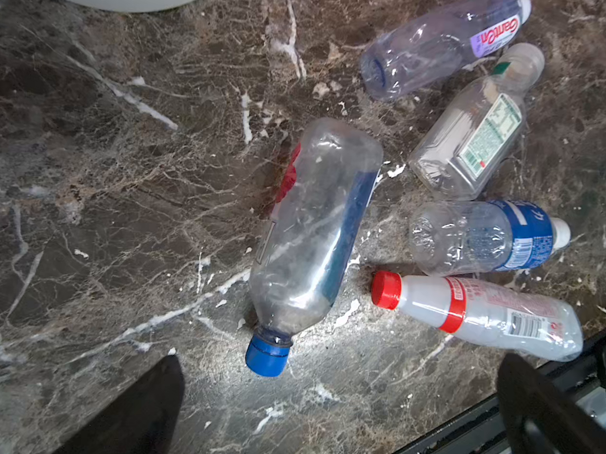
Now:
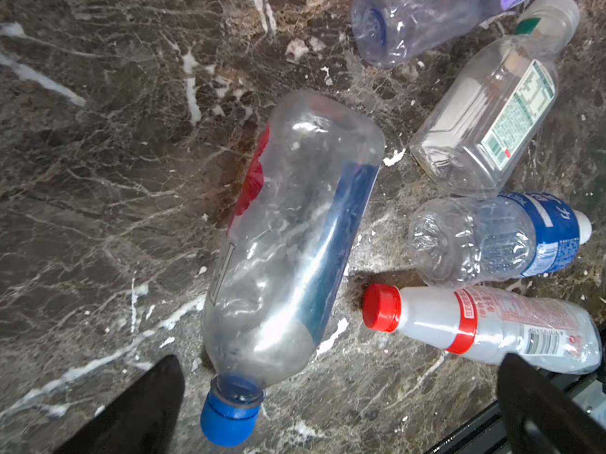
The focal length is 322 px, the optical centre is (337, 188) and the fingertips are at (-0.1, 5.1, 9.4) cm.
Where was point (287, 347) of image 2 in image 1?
[310, 311]
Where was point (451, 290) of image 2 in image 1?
[442, 276]
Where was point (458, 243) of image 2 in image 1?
[445, 233]
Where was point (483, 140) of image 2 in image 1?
[461, 153]
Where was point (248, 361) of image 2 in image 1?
[280, 321]
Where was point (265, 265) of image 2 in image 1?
[294, 249]
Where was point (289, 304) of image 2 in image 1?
[311, 280]
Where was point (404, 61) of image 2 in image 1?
[401, 96]
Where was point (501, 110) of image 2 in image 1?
[475, 131]
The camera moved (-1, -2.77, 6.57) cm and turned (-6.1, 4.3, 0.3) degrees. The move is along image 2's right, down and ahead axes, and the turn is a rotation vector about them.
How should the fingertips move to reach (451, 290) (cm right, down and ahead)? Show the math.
Same point in image 1: (442, 276)
Lens distortion: small
With the camera's turn undone = (442, 276) rotated by (6.1, -4.3, -0.3) degrees = (414, 238)
Parallax in y = 238 - 290 = -52 px
Pixels from centre = 238 - 188 = 50 px
Depth = (focal length * move down - pixels from centre * move ahead) / parallax = (322 * (-2.77) - 50 * 6.57) / (-52) = (-891.94 - 328.5) / (-52) = -1220.44 / (-52) = 23.5 cm
Right of the camera: about 8.3 cm
Down from the camera: about 7.0 cm
From the fingertips = (right, down, depth) - fingertips = (8.3, 7.0, 23.5) - (-0.1, 5.1, 9.4) = (8.4, 1.9, 14.1) cm
Between the fingers? no
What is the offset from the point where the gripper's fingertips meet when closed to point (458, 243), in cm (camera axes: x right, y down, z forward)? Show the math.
Same point in image 1: (445, 233)
Lens distortion: small
With the camera's turn undone = (445, 233) rotated by (6.1, -4.3, -0.3) degrees = (418, 197)
Parallax in y = 197 - 243 = -46 px
Pixels from centre = 197 - 188 = 9 px
Depth = (focal length * move down - pixels from centre * move ahead) / parallax = (322 * (-2.77) - 9 * 6.57) / (-46) = (-891.94 - 59.13) / (-46) = -951.07 / (-46) = 20.7 cm
Right of the camera: about 7.8 cm
Down from the camera: about 3.3 cm
From the fingertips = (right, down, depth) - fingertips = (7.8, 3.3, 20.7) - (-0.1, 5.1, 9.4) = (7.9, -1.8, 11.3) cm
Between the fingers? no
